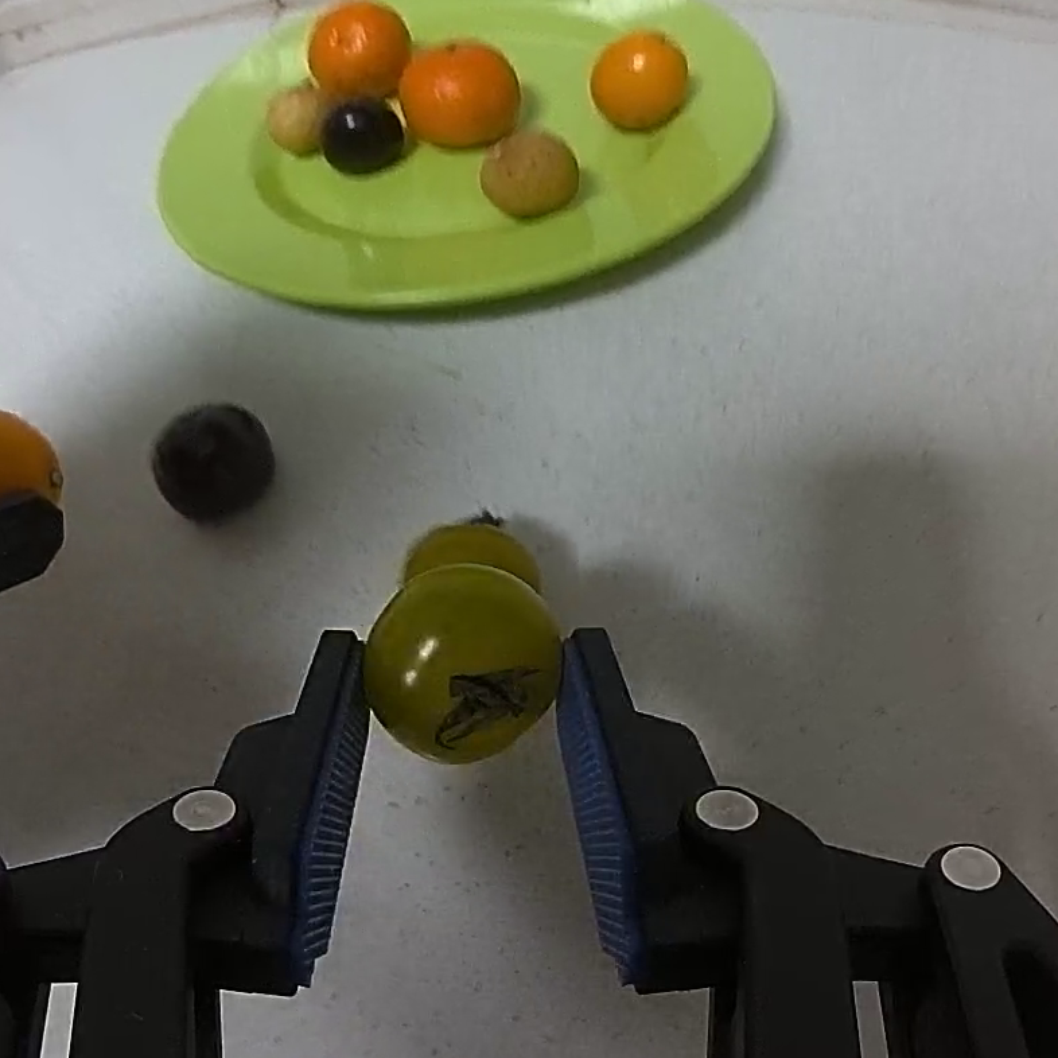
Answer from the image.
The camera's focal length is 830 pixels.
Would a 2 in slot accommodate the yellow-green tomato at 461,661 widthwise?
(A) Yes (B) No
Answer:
A
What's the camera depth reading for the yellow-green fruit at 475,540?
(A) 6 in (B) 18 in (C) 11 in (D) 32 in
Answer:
A
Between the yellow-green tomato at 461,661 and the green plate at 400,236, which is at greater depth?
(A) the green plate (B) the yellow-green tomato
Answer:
A
